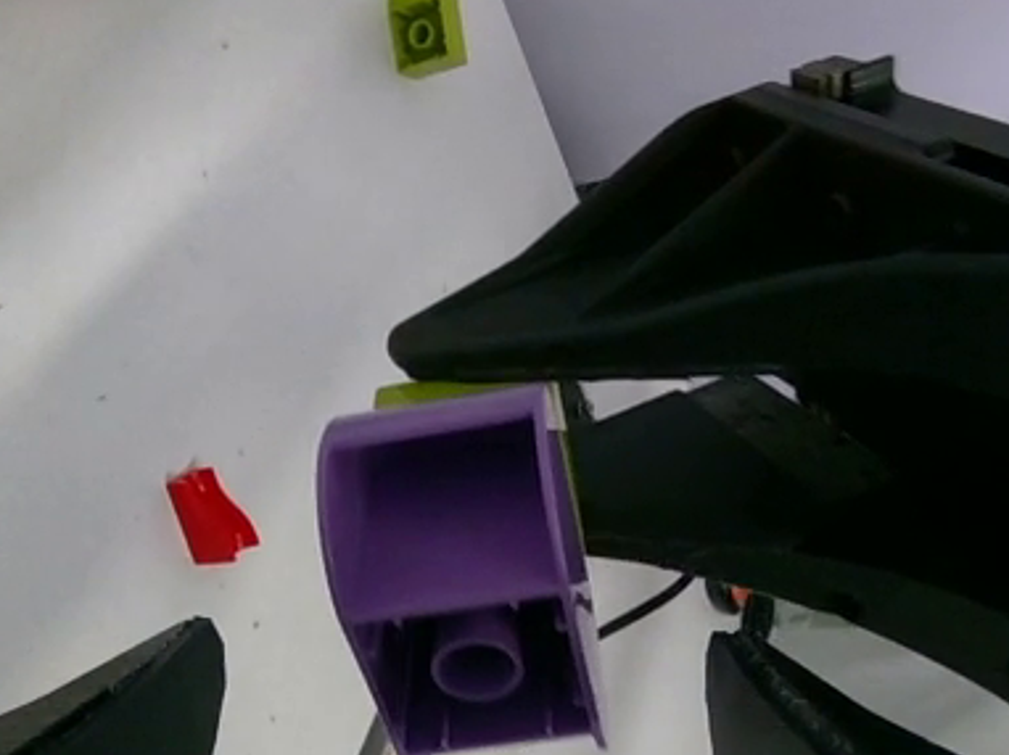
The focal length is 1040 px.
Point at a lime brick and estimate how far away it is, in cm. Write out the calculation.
Position in the image: (429, 19)
Opposite edges: (389, 28), (459, 20)
Apparent size = √((459 - 389)² + (28 - 20)²) = 70 px
Physical size ≈ 3.7 cm
Distance from the camera = focal length × physical size / apparent size = 1040 × 3.7 / 70 = 55.0 cm
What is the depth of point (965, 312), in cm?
13.5
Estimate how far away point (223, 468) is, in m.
0.39
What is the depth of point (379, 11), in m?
0.51
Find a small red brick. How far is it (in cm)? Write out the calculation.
Position in the image: (209, 518)
Opposite edges: (187, 471), (232, 561)
Apparent size = √((232 - 187)² + (561 - 471)²) = 101 px
Physical size ≈ 3.6 cm
Distance from the camera = focal length × physical size / apparent size = 1040 × 3.6 / 101 = 37.1 cm
